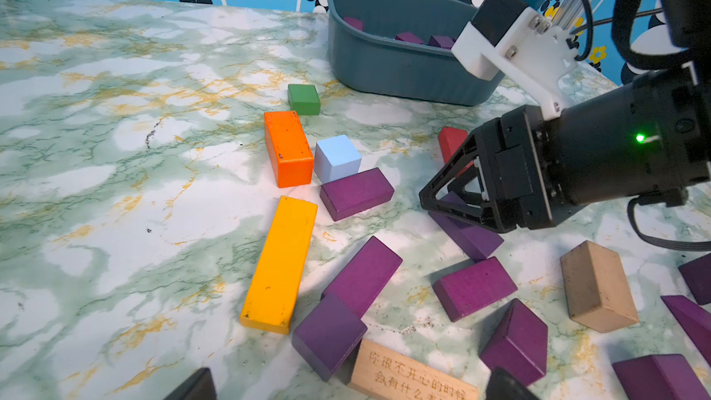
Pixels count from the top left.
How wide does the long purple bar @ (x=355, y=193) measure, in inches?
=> 1.3 in
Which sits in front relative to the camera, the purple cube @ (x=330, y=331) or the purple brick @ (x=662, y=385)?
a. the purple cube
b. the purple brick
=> a
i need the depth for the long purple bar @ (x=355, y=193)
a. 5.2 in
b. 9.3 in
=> b
